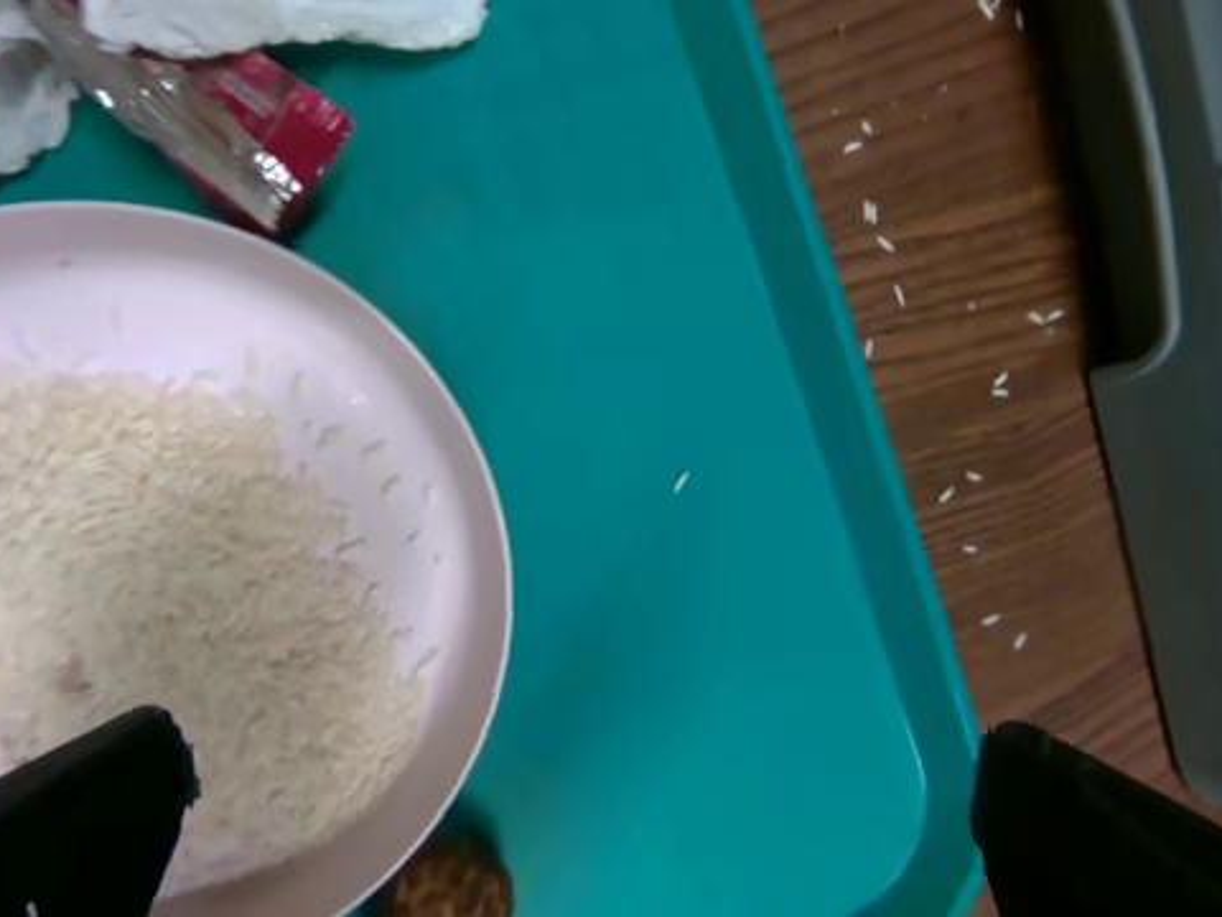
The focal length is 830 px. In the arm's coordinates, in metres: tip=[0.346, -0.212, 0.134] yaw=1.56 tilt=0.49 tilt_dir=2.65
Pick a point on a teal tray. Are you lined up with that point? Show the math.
Teal tray: at (566, 217)
Where the gripper would land: (464, 580)
Gap right in the picture: about 0.029 m
Gap up in the picture: about 0.099 m
Picture right, in the arm's axes = (cos(yaw), sin(yaw)) = (cos(1.56), sin(1.56)) = (0.011, 1.000)
Picture up, in the arm's axes = (-sin(yaw), cos(yaw)) = (-1.000, 0.011)
Move = gap right * picture right + gap up * picture up = 0.029 * (0.011, 1.000) + 0.099 * (-1.000, 0.011) = (-0.099, 0.030) m
Target = tip + move = (0.346, -0.212) + (-0.099, 0.030) = (0.247, -0.182) m
Length of the move = sqrt((-0.099)^2 + 0.030^2) = 0.103 m
Lined up (within 0.02 m)? 0.103 >= 0.02, so no
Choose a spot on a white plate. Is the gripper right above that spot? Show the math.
White plate: at (90, 284)
Where the gripper would land: (464, 580)
Gap right in the picture: about -0.087 m
Gap up in the picture: about 0.071 m
Picture right, in the arm's axes = (cos(yaw), sin(yaw)) = (cos(1.56), sin(1.56)) = (0.011, 1.000)
Picture up, in the arm's axes = (-sin(yaw), cos(yaw)) = (-1.000, 0.011)
Move = gap right * picture right + gap up * picture up = -0.087 * (0.011, 1.000) + 0.071 * (-1.000, 0.011) = (-0.072, -0.086) m
Target = tip + move = (0.346, -0.212) + (-0.072, -0.086) = (0.274, -0.298) m
Length of the move = sqrt((-0.072)^2 + (-0.086)^2) = 0.112 m
Lined up (within 0.02 m)? 0.112 >= 0.02, so no
